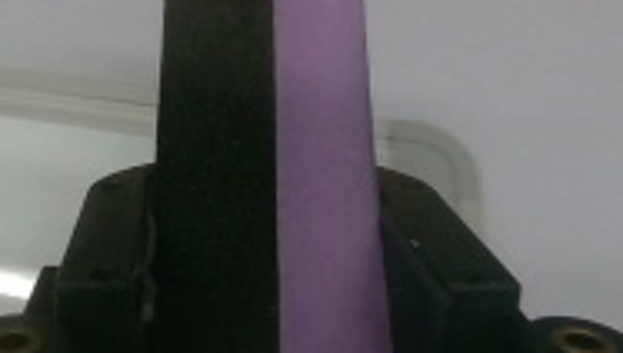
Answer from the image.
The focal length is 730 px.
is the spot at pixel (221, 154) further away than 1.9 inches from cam Yes
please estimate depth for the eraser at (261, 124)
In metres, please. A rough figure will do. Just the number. 0.10
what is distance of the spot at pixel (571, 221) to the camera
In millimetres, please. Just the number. 227
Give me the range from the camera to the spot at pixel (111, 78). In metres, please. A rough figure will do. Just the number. 0.23
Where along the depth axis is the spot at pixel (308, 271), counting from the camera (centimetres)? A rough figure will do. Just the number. 9
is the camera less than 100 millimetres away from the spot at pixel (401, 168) No
